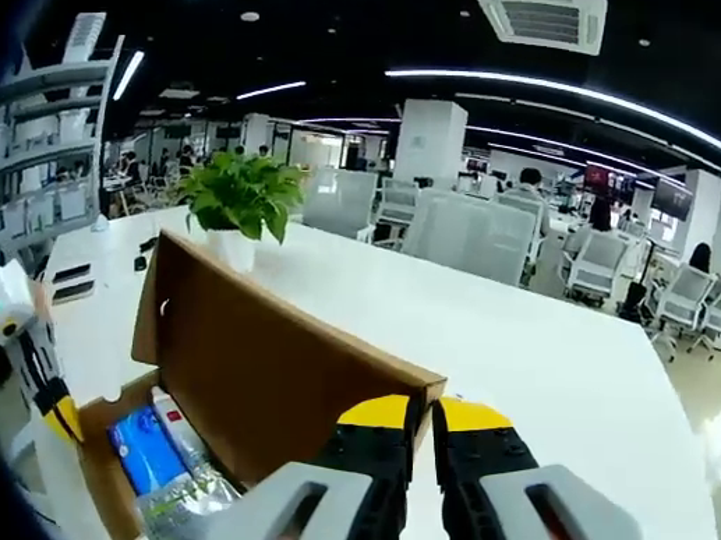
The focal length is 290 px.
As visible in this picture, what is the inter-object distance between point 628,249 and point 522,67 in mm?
2447

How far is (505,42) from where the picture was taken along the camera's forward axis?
6.849 feet

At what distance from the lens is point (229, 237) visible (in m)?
0.72

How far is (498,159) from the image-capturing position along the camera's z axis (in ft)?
15.74

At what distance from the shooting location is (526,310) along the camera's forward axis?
0.70m

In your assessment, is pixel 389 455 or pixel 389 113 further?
pixel 389 113

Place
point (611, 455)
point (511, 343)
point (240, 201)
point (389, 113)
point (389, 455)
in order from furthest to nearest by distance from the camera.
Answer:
point (389, 113), point (240, 201), point (511, 343), point (611, 455), point (389, 455)

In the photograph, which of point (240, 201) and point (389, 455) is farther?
point (240, 201)

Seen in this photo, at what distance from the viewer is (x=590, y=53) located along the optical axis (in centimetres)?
139.3

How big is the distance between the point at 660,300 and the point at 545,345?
2.35m

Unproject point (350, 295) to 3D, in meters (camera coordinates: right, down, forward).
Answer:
(-0.024, 0.061, 0.723)

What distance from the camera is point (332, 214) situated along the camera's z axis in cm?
198.4

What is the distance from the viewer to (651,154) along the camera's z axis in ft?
10.29

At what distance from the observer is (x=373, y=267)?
91.8cm

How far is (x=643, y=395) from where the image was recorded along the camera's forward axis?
336mm

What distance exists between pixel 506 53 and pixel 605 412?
11.476 feet

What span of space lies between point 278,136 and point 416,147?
9.007ft

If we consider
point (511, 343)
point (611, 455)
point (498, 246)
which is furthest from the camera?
point (498, 246)

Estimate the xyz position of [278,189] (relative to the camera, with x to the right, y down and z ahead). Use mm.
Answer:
(-217, -204, 718)

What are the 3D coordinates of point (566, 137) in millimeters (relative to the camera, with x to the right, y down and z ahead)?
(3663, -2469, 3982)

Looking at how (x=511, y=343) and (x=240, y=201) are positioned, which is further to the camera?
(x=240, y=201)

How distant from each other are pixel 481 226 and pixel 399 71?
378.5cm

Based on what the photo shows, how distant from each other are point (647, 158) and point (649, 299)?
3.90m
